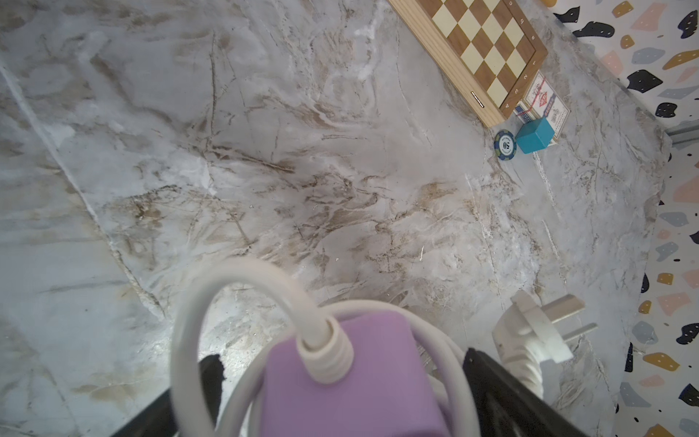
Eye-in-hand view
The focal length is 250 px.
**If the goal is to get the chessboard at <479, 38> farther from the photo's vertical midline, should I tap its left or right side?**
Left

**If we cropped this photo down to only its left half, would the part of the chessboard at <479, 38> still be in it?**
No

